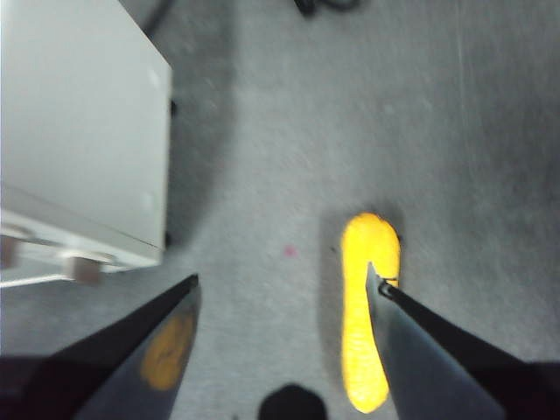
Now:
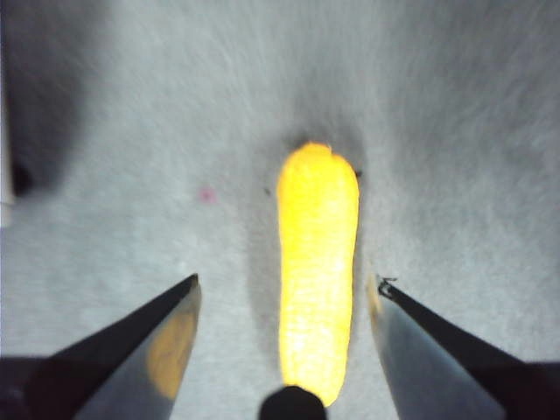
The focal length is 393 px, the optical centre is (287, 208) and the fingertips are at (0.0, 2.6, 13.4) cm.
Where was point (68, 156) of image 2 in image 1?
[197, 224]
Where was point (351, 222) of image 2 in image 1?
[393, 263]
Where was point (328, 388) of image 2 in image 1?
[374, 395]
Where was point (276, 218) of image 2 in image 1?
[339, 266]
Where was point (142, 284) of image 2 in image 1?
[239, 314]
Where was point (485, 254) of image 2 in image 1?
[496, 297]
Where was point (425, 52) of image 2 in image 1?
[443, 158]
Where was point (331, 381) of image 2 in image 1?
[377, 389]
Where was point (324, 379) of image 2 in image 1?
[372, 387]
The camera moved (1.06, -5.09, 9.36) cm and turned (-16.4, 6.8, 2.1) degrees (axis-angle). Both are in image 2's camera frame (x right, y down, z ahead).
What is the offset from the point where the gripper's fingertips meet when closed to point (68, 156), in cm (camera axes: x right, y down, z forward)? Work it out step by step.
Match in image 1: (197, 224)
Lens distortion: small
Corrected for the turn = (197, 224) rotated by (16.4, -6.8, -2.1) degrees = (141, 112)
Disparity in x = 141 − 68 = 73 px
Pixels from centre = 141 − 287 = -146 px
Depth = (focal length × move right − pixels from centre × move ahead) / disparity = (393 × 1.06 − (-146) × 9.36) / 73 = (416.58 − (-1366.56)) / 73 = 1783.14 / 73 = 24.4 cm
Right of the camera ≈ -13.4 cm
Down from the camera ≈ -3.3 cm
From the fingertips = (right, down, depth) − fingertips = (-13.4, -3.3, 24.4) − (0.0, 2.6, 13.4) = (-13.4, -5.9, 11.0) cm
Between the fingers? no
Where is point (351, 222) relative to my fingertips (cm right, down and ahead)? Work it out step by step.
Match in image 1: (393, 263)
Lens distortion: small
Corrected for the turn = (393, 263) rotated by (16.4, -6.8, -2.1) degrees = (344, 147)
Disparity in y = 147 − 222 = -75 px
Pixels from centre = 147 − 208 = -61 px
Depth = (focal length × move down − pixels from centre × move ahead) / disparity = (393 × (-5.09) − (-61) × 9.36) / (-75) = (-2000.37 − (-570.96)) / (-75) = -1429.41 / (-75) = 19.1 cm
Right of the camera = (x − centre x) × depth / focal length = (351 − 287) × 19.1 / 393 = 3.1 cm
Down from the camera = (y − centre y) × depth / focal length = (222 − 208) × 19.1 / 393 = 0.7 cm
From the fingertips = (right, down, depth) − fingertips = (3.1, 0.7, 19.1) − (0.0, 2.6, 13.4) = (3.1, -1.9, 5.7) cm
Between the fingers? no
